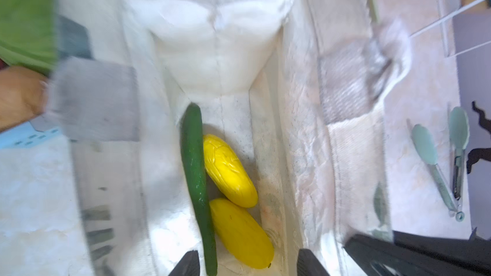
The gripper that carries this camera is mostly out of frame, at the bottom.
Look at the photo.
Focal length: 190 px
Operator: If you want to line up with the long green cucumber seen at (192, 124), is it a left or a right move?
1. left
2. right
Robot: 1
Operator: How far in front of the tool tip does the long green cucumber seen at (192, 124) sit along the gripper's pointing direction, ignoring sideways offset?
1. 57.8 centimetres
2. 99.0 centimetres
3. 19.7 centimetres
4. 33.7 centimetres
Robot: 3
